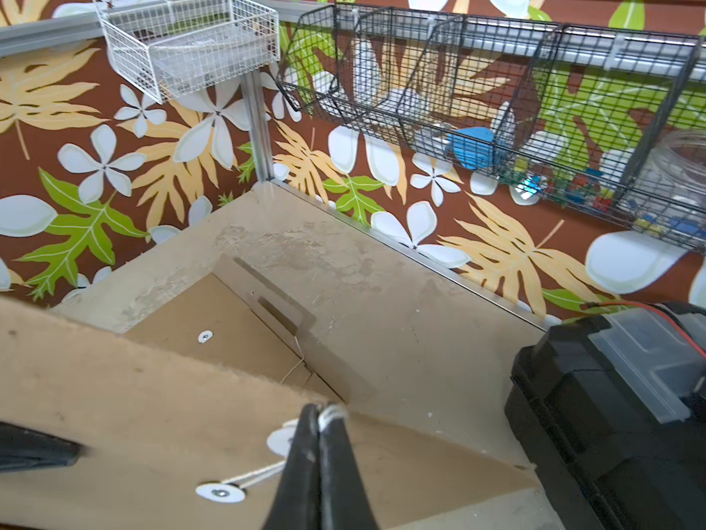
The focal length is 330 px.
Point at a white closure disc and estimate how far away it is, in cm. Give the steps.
Location: (224, 494)
Endpoints: (195, 489), (245, 496)
Size in pixels = sqrt((245 - 195)^2 + (496 - 489)^2) = 50 px
Real size ≈ 2.4 cm
Depth = focal length * real size / size in pixels = 330 * 2.4 / 50 = 15.8 cm
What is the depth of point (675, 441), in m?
0.265
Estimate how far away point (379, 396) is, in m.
0.484
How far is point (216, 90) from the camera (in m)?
0.775
